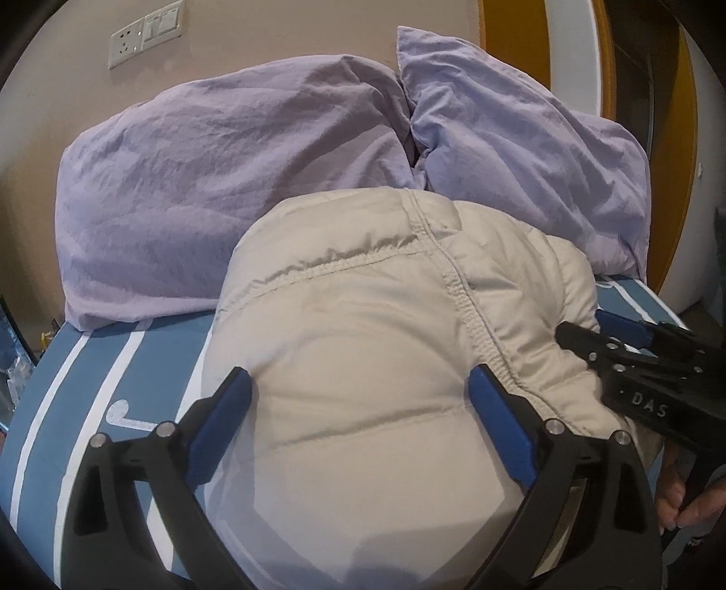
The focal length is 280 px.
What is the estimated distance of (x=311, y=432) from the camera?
96mm

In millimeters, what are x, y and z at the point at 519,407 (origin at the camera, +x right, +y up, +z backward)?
(54, -38, -79)

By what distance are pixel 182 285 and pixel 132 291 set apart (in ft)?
0.29

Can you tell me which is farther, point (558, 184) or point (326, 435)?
point (558, 184)

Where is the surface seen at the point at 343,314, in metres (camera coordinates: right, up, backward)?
(-0.008, -0.008, -0.129)

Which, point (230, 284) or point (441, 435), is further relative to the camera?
point (230, 284)

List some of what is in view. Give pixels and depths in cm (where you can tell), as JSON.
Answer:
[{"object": "wall socket plate", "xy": [144, 30]}, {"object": "beige quilted puffer jacket", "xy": [376, 326], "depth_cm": 12.4}]

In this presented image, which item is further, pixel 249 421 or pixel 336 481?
pixel 249 421

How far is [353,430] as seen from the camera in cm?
9.6

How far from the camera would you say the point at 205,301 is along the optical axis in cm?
31.6

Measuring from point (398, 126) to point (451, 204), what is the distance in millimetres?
225

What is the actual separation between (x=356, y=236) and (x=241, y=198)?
7.20 inches

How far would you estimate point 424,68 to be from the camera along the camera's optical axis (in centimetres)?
28.7

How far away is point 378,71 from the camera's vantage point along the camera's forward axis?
0.29 metres

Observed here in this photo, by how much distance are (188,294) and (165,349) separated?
0.08 meters

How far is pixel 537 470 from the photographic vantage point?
0.06m

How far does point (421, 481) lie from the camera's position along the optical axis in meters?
0.08

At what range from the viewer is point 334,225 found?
17.2 cm
